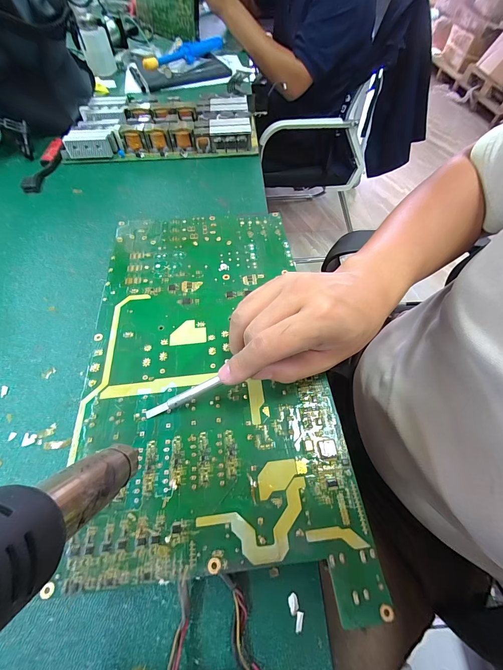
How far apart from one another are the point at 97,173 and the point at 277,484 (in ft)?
1.784

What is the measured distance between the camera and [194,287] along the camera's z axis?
0.947ft

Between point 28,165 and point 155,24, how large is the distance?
0.782 metres

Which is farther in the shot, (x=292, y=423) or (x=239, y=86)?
(x=239, y=86)

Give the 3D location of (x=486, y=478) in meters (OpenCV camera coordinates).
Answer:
(0.186, 0.114, 0.226)

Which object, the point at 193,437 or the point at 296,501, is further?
the point at 193,437

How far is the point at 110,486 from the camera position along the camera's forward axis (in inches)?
5.16

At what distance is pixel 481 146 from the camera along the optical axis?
0.276 metres

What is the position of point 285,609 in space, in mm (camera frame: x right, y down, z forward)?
(22, 177, 183)

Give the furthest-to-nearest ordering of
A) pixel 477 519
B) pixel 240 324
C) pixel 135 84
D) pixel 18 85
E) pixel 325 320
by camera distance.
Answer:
pixel 135 84 > pixel 18 85 > pixel 477 519 > pixel 240 324 > pixel 325 320

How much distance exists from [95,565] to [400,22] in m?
1.230

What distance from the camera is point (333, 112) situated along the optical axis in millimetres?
973

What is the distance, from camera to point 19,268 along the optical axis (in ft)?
1.169

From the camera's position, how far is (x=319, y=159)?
3.520ft

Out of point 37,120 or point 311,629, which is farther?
point 37,120

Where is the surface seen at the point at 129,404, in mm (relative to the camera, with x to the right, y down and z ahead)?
(-95, 54, 221)

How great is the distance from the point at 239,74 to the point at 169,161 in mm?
245

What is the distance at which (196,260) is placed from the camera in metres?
0.310

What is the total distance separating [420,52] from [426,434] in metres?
1.114

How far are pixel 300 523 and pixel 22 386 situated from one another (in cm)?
27.1

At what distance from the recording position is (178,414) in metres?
0.217

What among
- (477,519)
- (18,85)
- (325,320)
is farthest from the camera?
(18,85)

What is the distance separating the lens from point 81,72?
0.552m
